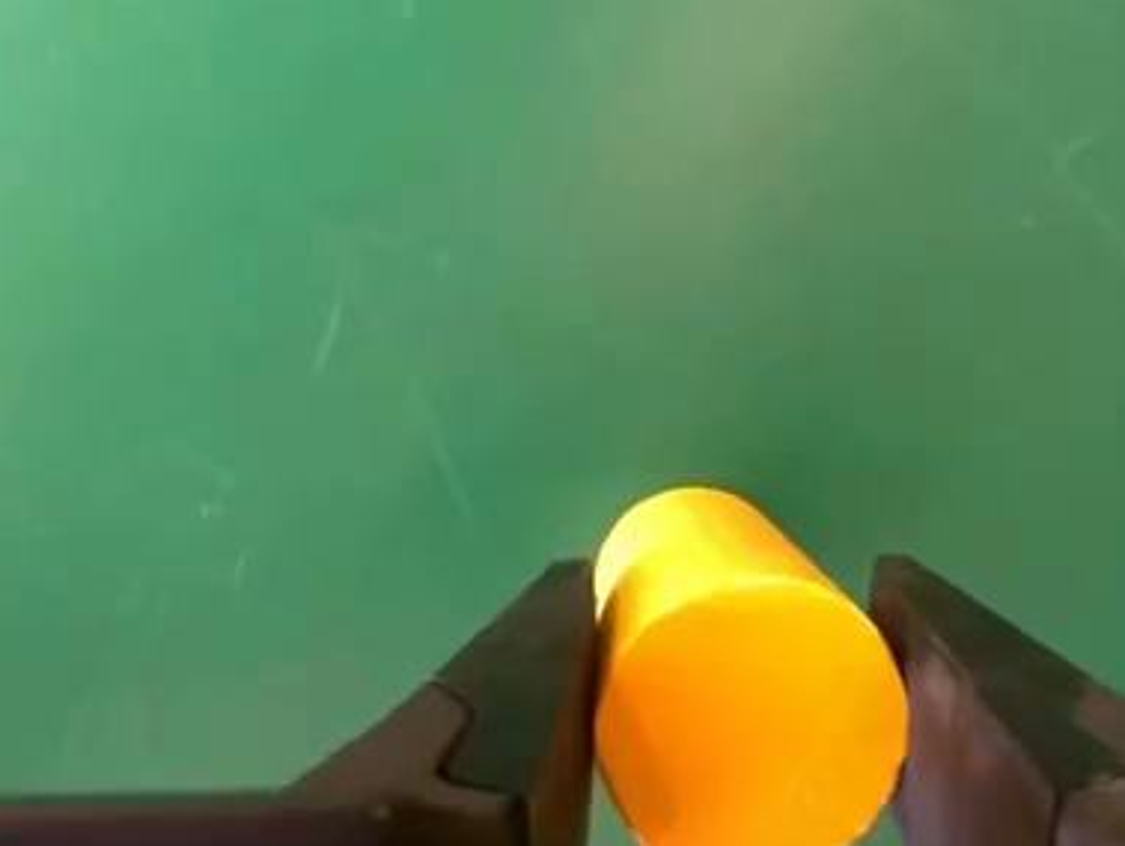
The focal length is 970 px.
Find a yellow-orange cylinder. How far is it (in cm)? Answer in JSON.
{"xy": [736, 680], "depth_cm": 8.4}
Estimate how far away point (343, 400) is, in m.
0.138
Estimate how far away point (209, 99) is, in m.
0.132
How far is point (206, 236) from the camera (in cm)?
13.4
